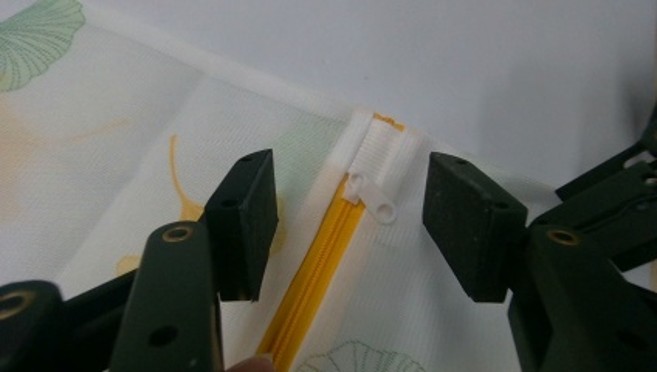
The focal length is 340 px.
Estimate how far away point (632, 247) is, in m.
0.091
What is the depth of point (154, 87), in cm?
13.4
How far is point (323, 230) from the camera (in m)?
0.116
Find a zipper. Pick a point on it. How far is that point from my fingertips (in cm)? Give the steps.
Where the fingertips would meet: at (343, 171), depth ≈ 10.8 cm
Zipper: at (290, 323), depth ≈ 10.3 cm
Ahead = object depth - fingertip depth = 10.3 - 10.8 = -0.5 cm
Right of the fingertips ≈ -1.6 cm
Down from the fingertips ≈ 4.7 cm
Total distance = sqrt(ahead^2 + right^2 + down^2) = sqrt((-0.5)^2 + (-1.6)^2 + 4.7^2) = 5.0 cm
